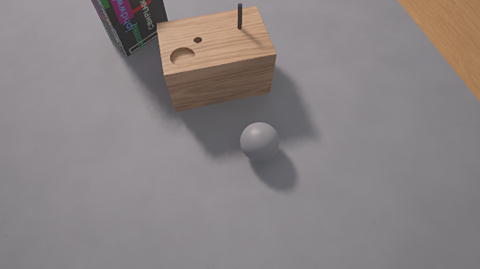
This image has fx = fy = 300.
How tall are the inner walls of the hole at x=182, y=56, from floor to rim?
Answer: ~5 millimetres
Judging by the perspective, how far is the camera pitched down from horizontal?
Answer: ~63 degrees
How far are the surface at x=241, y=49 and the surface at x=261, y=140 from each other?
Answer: ~94 millimetres
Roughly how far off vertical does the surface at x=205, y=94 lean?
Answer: ~0 degrees
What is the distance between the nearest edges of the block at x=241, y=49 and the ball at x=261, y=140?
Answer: ~48 millimetres
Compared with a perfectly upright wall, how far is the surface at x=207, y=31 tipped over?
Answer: ~90 degrees
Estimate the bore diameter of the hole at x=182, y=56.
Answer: ~25 millimetres
